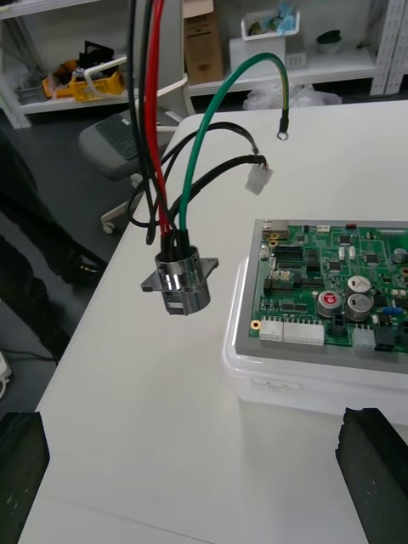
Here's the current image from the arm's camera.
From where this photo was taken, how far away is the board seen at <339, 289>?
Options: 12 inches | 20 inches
12 inches
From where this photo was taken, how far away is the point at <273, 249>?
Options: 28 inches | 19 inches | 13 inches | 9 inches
13 inches
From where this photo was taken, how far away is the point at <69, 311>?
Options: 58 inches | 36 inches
58 inches
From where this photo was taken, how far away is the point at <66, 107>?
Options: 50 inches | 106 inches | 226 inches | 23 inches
106 inches
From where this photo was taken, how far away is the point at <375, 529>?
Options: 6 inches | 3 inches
3 inches
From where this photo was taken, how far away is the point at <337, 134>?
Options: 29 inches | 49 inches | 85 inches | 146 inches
29 inches
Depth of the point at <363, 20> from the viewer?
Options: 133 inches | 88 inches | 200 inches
88 inches
